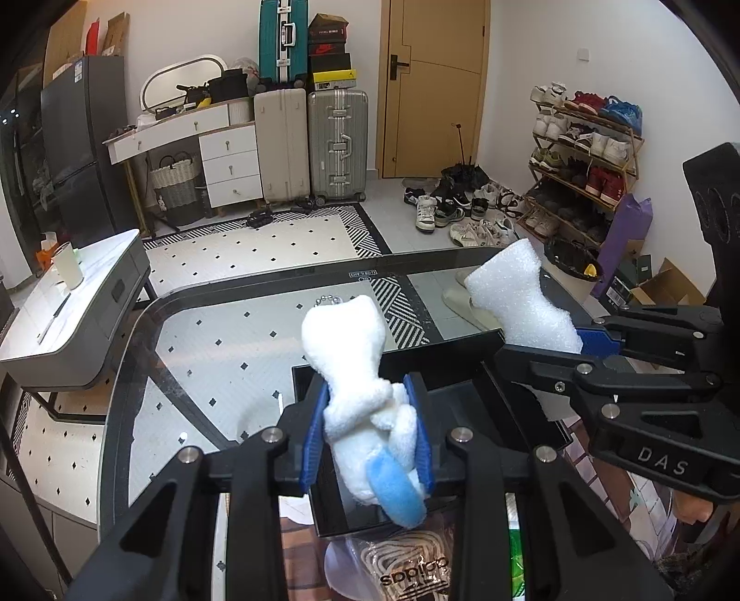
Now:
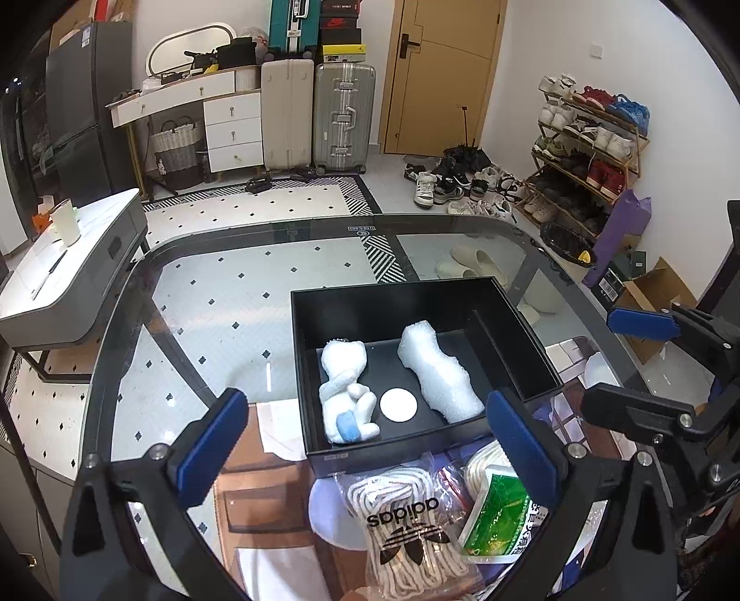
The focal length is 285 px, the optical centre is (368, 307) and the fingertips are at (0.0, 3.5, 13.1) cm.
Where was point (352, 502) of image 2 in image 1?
[365, 563]
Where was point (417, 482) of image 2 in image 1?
[427, 544]
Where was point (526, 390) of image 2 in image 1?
[535, 441]
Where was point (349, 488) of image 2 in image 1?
[361, 551]
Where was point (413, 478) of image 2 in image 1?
[423, 541]
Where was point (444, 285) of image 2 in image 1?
[453, 345]
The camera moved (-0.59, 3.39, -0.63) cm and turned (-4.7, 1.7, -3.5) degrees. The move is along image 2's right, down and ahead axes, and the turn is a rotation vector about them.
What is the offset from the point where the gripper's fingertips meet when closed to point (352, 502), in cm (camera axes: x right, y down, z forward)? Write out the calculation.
Same point in image 1: (365, 563)
Lens distortion: too large to triangulate
Estimated depth ≈ 15.0 cm
Right of the camera ≈ -1.0 cm
Down from the camera ≈ 12.5 cm
Offset = (right, down, depth) − fingertips = (-1.0, 12.5, 15.0) − (0.0, 3.5, 13.1) = (-1.0, 9.0, 1.9) cm
Between the fingers? no
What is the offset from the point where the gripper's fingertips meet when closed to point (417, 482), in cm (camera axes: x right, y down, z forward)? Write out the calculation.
Same point in image 1: (427, 544)
Lens distortion: too large to triangulate
Estimated depth ≈ 15.4 cm
Right of the camera ≈ 3.1 cm
Down from the camera ≈ 11.1 cm
Offset = (right, down, depth) − fingertips = (3.1, 11.1, 15.4) − (0.0, 3.5, 13.1) = (3.1, 7.6, 2.3) cm
Between the fingers? no
